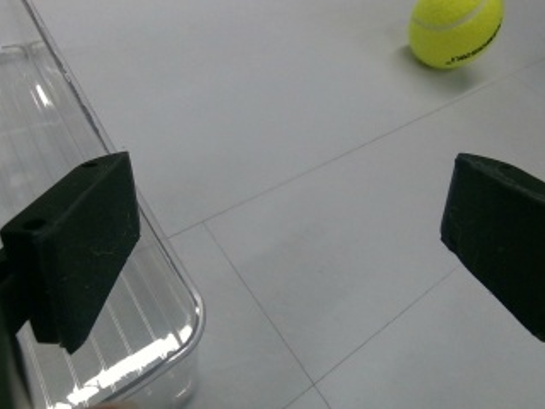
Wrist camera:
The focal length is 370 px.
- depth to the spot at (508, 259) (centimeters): 7.9
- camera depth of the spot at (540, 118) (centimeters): 29.4
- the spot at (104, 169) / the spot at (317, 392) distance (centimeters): 12.1
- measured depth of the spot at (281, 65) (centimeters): 28.0
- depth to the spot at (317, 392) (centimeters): 14.9
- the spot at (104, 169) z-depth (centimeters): 8.5
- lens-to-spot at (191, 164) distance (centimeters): 20.9
